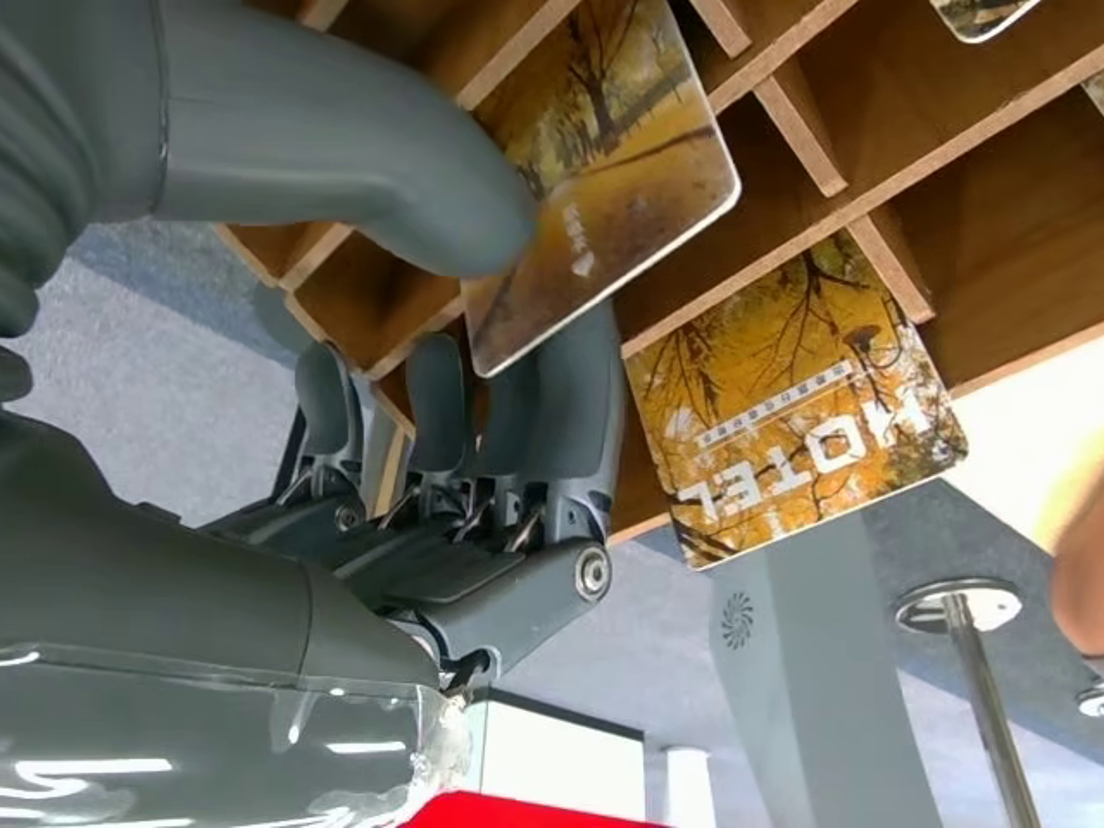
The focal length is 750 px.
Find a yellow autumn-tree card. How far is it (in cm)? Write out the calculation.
Position in the image: (785, 388)
Edges: (652, 453), (920, 340)
Apparent span = sqrt((920 - 652)^2 + (453 - 340)^2) = 291 px
Real span ≈ 5.3 cm
Distance from the camera = focal length * real span / apparent span = 750 * 5.3 / 291 = 13.7 cm
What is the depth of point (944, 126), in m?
0.113
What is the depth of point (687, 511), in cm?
14.6
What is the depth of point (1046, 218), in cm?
13.0
